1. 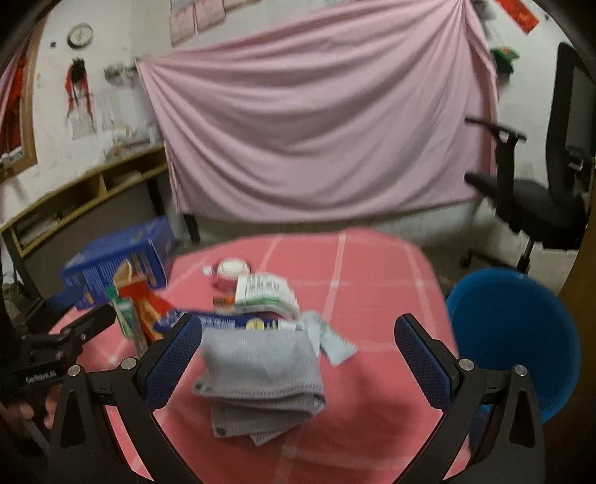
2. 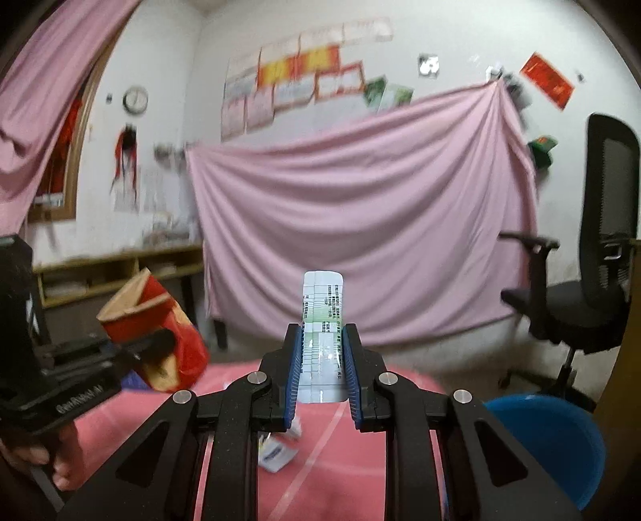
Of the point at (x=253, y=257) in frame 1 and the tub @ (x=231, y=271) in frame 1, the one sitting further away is the point at (x=253, y=257) in frame 1.
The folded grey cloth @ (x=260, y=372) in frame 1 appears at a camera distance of 12.9 centimeters.
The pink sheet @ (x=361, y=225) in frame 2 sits 104.0 centimeters from the camera.
